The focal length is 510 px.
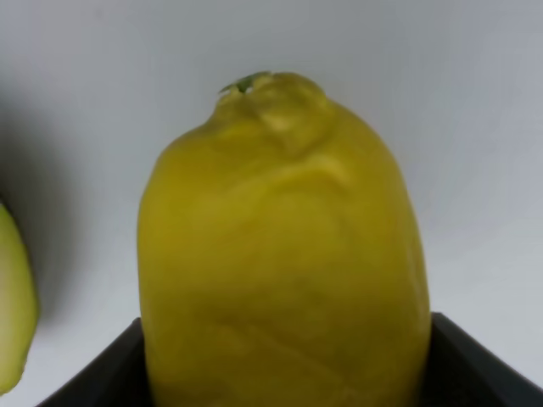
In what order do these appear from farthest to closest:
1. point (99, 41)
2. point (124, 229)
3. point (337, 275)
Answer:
point (124, 229)
point (99, 41)
point (337, 275)

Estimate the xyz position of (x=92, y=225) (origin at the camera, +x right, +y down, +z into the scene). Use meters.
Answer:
(-0.060, 0.006, 0.170)

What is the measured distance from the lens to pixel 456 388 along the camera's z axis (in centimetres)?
8.7

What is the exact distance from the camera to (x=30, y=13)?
0.147 metres

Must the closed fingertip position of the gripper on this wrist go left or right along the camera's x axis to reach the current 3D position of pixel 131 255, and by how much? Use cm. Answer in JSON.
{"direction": "left", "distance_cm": 5.2}

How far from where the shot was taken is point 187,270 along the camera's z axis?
87mm

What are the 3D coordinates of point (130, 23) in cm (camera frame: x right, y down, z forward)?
(-4.2, -5.3, 14.9)

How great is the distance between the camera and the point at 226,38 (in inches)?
5.92

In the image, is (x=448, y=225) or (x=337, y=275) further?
(x=448, y=225)

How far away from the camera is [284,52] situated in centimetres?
15.2

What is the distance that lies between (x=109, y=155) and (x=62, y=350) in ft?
0.249

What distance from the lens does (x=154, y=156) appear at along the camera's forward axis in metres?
0.163

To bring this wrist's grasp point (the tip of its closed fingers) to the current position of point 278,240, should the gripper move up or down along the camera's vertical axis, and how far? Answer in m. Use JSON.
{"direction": "up", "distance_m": 0.024}

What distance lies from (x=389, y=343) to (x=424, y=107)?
0.302 feet

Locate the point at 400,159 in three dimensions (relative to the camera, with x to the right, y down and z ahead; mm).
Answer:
(39, -15, 164)

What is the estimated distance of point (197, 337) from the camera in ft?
0.278

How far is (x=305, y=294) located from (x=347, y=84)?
0.089 m

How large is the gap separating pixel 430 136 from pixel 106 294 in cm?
12.0

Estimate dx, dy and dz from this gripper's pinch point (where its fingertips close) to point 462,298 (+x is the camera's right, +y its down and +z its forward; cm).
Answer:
(6.2, 0.2, 5.7)

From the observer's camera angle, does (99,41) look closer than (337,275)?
No

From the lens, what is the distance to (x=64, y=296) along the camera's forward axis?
0.588 feet

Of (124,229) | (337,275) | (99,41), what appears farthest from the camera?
(124,229)

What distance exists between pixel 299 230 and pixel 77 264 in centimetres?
11.4

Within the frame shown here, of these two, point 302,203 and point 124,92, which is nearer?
point 302,203

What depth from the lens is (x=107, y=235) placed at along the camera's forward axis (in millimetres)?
172

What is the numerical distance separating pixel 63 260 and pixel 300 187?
0.117m

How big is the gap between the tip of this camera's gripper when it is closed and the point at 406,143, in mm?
73
